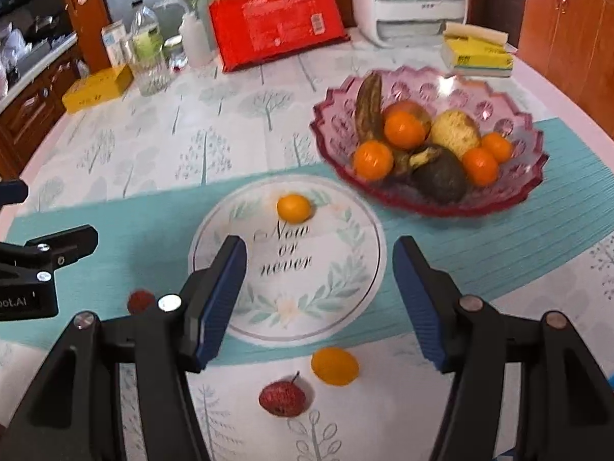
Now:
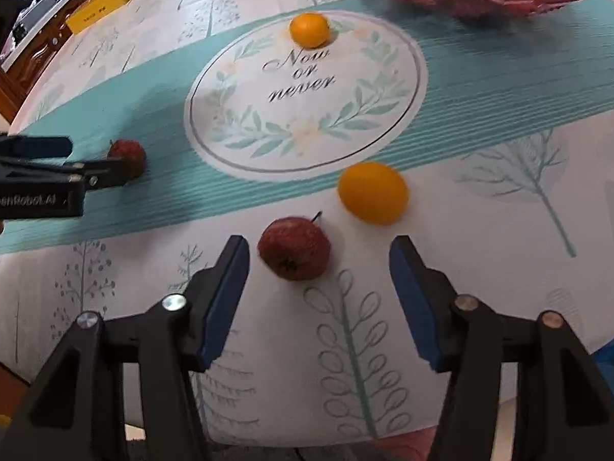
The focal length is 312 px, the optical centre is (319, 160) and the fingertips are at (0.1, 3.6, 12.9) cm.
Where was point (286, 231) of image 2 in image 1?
[278, 394]
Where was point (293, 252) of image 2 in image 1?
[282, 406]
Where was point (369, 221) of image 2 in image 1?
[332, 383]
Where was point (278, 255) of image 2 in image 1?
[272, 406]
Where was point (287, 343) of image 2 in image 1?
[276, 449]
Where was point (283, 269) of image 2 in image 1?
[275, 411]
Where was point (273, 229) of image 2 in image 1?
[269, 392]
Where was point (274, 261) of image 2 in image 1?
[270, 408]
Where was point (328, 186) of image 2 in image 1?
[304, 354]
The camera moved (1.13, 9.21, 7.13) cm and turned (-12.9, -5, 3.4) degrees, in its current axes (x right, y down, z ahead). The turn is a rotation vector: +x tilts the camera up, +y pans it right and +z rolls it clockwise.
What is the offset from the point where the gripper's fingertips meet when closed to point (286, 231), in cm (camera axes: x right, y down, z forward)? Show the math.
Match in image 1: (278, 394)
Lens distortion: too large to triangulate
Depth ≈ 13.7 cm
Right of the camera = (x - centre x) · depth / focal length = (286 - 319) · 13.7 / 312 = -1.4 cm
Down from the camera = (y - centre y) · depth / focal length = (231 - 160) · 13.7 / 312 = 3.1 cm
Offset = (right, down, depth) - fingertips = (-1.4, 3.1, 13.7) - (0.1, 3.6, 12.9) = (-1.5, -0.5, 0.8) cm
Between the fingers? maybe
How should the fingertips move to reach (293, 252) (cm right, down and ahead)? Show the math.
Match in image 1: (282, 406)
Lens distortion: too large to triangulate
Depth ≈ 13.4 cm
Right of the camera = (x - centre x) · depth / focal length = (293 - 319) · 13.4 / 312 = -1.1 cm
Down from the camera = (y - centre y) · depth / focal length = (252 - 160) · 13.4 / 312 = 4.0 cm
Offset = (right, down, depth) - fingertips = (-1.1, 4.0, 13.4) - (0.1, 3.6, 12.9) = (-1.2, 0.4, 0.5) cm
Between the fingers? yes
